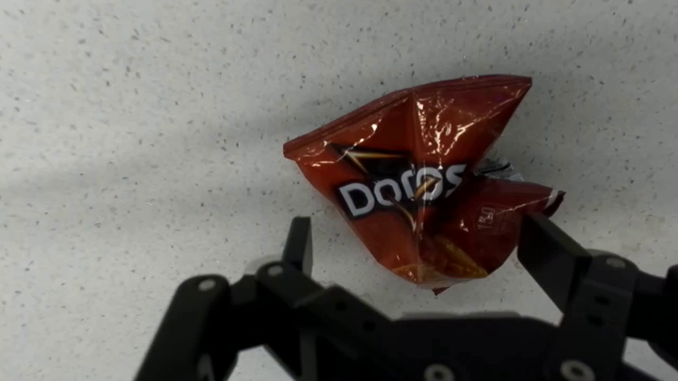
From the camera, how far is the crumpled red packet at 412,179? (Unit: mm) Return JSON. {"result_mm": 184}
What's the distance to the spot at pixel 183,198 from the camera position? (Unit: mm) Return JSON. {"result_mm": 232}
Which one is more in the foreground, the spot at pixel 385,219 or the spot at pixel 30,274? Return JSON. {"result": "spot at pixel 385,219"}
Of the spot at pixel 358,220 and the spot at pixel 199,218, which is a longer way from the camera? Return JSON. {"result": "spot at pixel 199,218"}
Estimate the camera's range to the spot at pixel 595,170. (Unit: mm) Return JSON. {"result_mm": 255}
